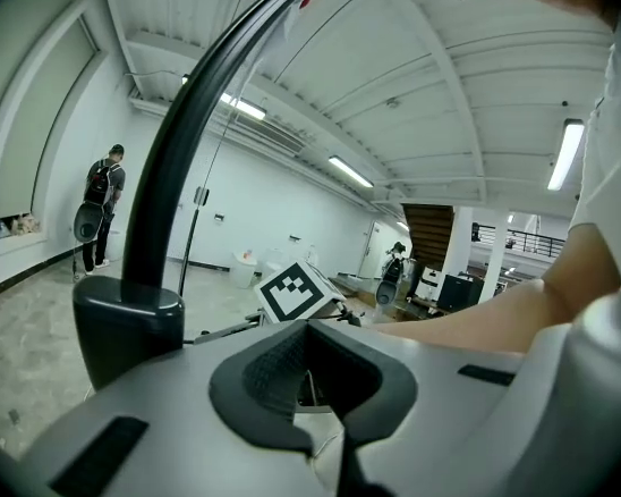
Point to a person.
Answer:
[100, 192]

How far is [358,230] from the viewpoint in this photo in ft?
17.101

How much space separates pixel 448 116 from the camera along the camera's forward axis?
1.354 m

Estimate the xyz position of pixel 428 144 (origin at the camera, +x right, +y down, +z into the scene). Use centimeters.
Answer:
(176.7, -150.7, 198.9)

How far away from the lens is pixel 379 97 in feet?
4.953

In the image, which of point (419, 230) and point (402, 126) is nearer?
point (402, 126)

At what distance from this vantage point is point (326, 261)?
484.7cm

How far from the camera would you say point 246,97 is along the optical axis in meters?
1.951

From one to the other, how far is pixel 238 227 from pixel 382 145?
3.095 m

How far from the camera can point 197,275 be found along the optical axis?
274.6 cm

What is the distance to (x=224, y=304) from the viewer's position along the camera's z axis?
223.1 centimetres

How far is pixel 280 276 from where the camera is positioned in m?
0.188

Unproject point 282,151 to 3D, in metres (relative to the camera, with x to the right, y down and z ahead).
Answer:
(-0.549, -1.930, 3.076)

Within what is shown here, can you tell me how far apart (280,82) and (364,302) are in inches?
183.08

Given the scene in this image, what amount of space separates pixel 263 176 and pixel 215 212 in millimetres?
1240

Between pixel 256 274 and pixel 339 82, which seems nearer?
pixel 339 82

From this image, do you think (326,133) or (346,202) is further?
(346,202)

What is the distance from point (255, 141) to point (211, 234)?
1987mm
